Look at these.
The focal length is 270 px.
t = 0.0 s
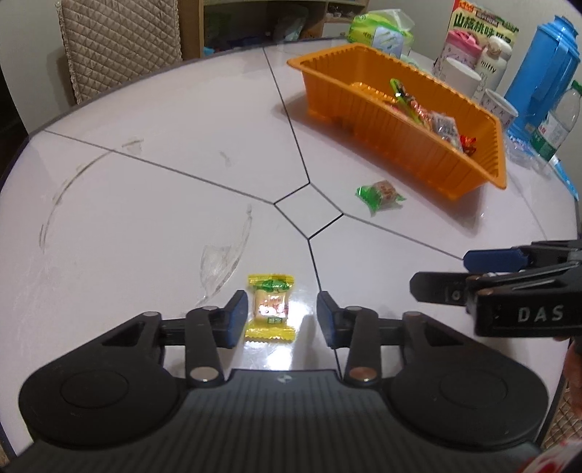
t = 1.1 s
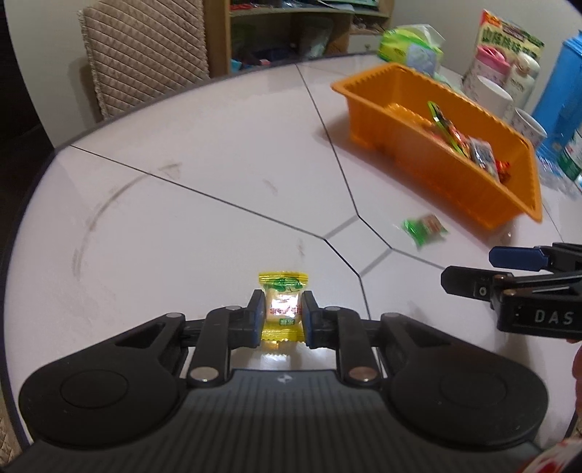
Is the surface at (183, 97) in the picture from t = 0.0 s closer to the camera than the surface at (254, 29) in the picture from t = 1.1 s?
yes

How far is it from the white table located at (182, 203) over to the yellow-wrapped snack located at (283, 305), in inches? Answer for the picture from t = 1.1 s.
6.0

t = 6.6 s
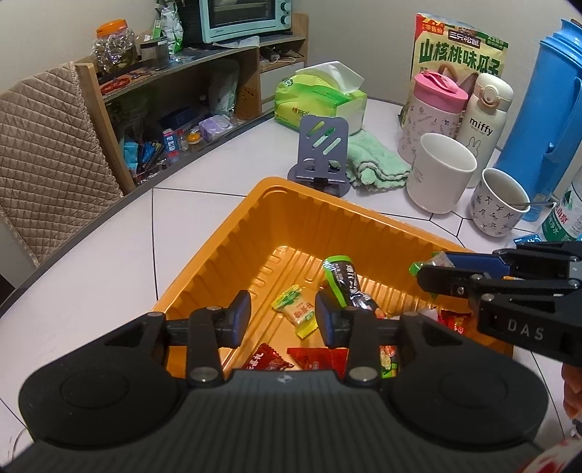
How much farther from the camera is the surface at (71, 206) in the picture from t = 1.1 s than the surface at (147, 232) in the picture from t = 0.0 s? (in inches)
1.3

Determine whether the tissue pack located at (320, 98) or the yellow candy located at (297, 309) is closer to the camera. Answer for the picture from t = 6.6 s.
yellow candy

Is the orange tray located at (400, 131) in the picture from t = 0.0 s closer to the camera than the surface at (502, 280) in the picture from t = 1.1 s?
no

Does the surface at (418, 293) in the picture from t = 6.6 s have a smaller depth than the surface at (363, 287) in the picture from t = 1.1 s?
no

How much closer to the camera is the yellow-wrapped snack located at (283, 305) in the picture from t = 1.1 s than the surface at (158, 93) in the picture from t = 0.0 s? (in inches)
6.9

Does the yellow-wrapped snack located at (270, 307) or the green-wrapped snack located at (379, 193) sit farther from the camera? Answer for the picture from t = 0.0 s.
green-wrapped snack

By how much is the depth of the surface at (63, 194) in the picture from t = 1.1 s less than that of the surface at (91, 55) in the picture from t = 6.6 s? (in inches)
14.1

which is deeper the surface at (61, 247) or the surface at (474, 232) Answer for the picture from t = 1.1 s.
surface at (474, 232)

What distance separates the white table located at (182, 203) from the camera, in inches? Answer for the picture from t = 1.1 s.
9.8

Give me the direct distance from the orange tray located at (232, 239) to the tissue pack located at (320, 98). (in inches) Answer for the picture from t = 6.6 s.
11.1

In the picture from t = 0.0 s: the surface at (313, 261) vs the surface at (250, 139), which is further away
surface at (250, 139)

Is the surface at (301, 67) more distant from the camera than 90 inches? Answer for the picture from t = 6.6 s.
no

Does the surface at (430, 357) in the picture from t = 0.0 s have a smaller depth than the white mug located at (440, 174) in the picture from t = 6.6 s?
yes

